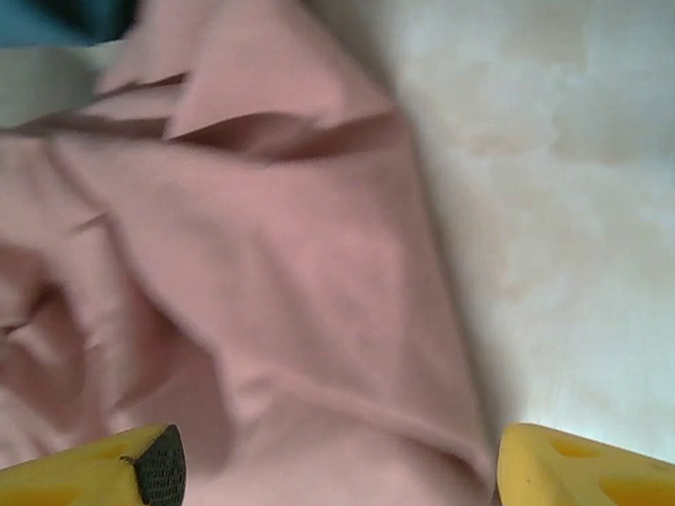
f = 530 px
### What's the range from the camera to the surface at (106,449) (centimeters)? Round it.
~8 cm

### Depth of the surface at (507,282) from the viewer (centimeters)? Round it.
~16 cm

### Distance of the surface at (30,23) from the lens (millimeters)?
~158 mm

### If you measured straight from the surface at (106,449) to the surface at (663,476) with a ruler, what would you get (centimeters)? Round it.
~8 cm

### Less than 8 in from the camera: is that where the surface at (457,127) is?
yes

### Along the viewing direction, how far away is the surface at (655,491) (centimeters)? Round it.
~7 cm

